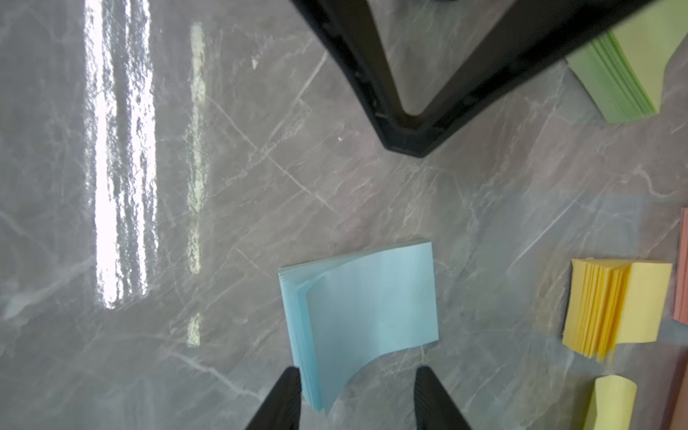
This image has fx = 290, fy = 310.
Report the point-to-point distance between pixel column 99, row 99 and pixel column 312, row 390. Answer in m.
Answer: about 0.138 meters
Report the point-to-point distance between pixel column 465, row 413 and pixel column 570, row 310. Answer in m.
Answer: about 0.088 meters
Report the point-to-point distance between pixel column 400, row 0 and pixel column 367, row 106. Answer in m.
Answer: about 0.089 meters
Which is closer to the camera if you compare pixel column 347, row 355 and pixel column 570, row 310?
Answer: pixel column 347, row 355
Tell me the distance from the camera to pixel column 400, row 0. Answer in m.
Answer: about 0.136 meters
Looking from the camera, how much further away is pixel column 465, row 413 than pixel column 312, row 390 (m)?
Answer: about 0.056 meters
